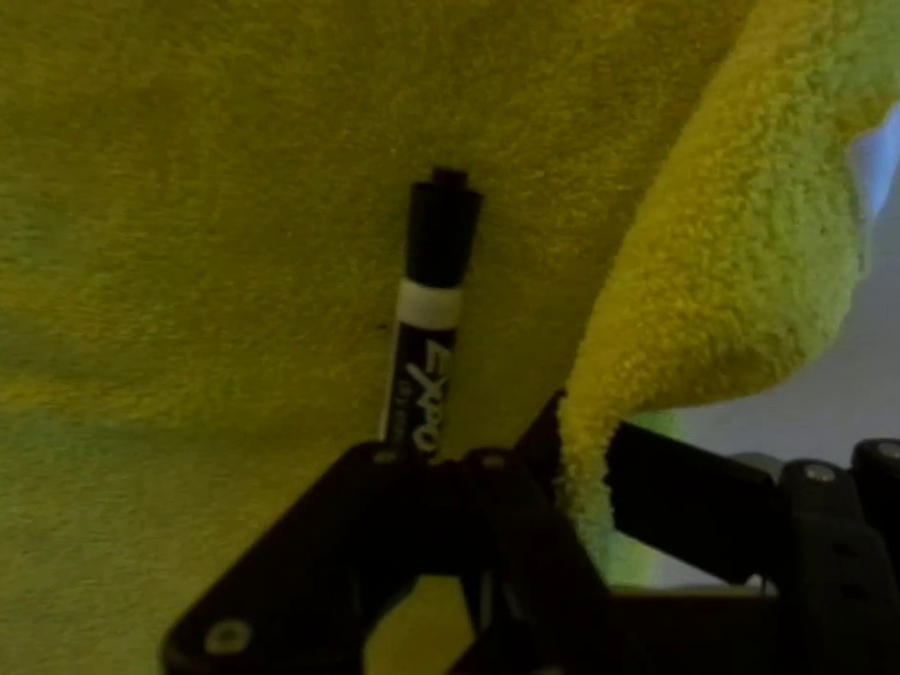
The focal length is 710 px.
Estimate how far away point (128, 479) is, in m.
0.228
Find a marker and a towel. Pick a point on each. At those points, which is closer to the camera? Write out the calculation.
Marker: at (443, 214), depth ≈ 16.6 cm
Towel: at (163, 136), depth ≈ 18.8 cm
Compare the depths: 16.6 < 18.8
Answer: marker
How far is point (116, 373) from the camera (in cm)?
21.5
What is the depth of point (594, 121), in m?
0.168
